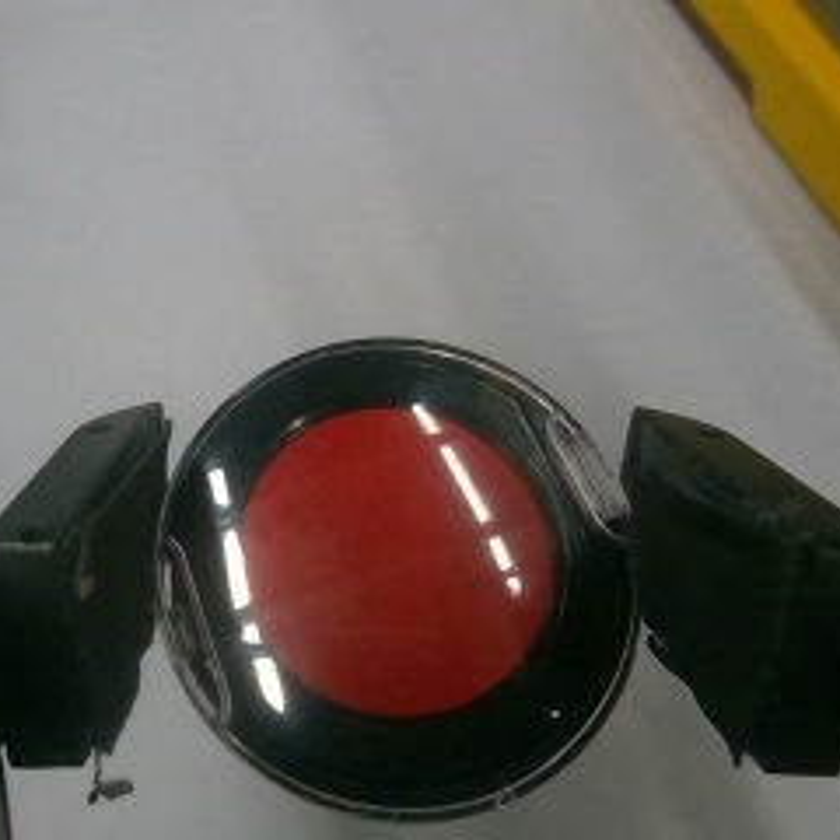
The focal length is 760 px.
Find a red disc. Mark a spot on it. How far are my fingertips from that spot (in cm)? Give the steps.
Where the fingertips would meet: pixel (377, 463), depth ≈ 11.2 cm
Red disc: pixel (393, 523), depth ≈ 8.3 cm
Forward = object depth - fingertip depth = 8.3 - 11.2 = -2.9 cm
Right of the fingertips ≈ -0.1 cm
Down from the fingertips ≈ 0.5 cm
Distance = sqrt(forward^2 + right^2 + down^2) = sqrt((-2.9)^2 + (-0.1)^2 + 0.5^2) = 2.9 cm
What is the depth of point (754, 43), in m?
0.240
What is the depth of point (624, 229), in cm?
22.7
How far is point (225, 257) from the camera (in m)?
0.215
